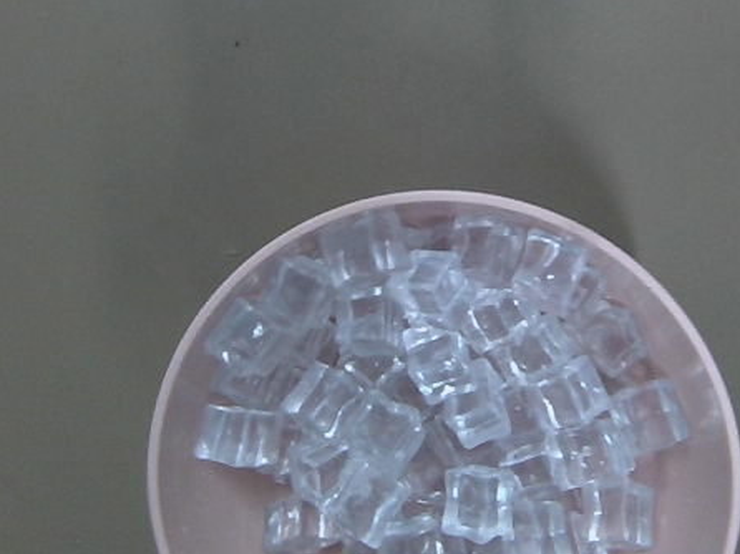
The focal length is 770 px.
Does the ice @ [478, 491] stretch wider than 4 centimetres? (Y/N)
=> N
